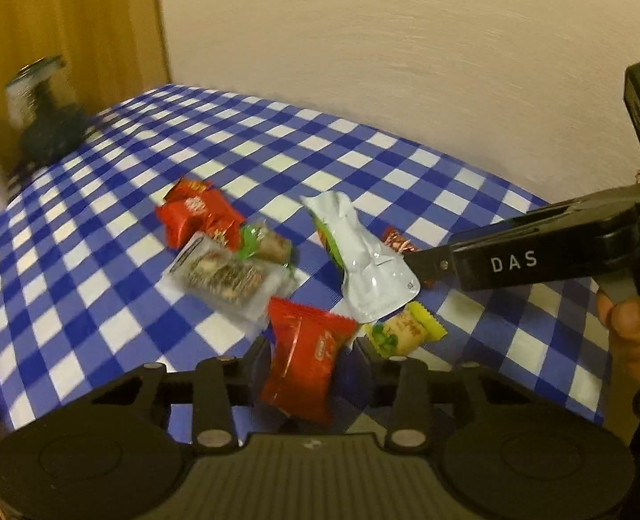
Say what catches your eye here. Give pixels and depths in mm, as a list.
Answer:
- red packet (305,360): 145 mm

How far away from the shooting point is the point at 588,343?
18.1cm

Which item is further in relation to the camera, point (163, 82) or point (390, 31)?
point (163, 82)

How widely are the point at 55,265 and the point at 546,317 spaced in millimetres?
417

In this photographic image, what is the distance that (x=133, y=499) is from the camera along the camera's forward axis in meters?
0.038

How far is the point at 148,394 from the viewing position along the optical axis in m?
0.073

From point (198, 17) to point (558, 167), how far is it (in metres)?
0.588

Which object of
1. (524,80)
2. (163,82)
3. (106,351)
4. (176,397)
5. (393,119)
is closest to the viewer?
(176,397)

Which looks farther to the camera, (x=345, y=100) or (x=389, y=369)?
(x=345, y=100)

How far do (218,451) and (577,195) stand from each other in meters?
0.383

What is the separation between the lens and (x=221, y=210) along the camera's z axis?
25.9 centimetres

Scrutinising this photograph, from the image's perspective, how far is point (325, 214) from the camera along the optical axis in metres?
0.241

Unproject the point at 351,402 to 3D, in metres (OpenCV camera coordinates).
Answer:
(0.017, 0.077, 0.168)

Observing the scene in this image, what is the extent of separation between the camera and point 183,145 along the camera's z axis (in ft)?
1.227

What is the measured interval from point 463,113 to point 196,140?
0.319 m

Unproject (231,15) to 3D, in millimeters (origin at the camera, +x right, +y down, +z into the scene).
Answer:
(-134, -381, 397)

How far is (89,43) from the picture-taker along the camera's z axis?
392 millimetres

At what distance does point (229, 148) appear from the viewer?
0.361 m
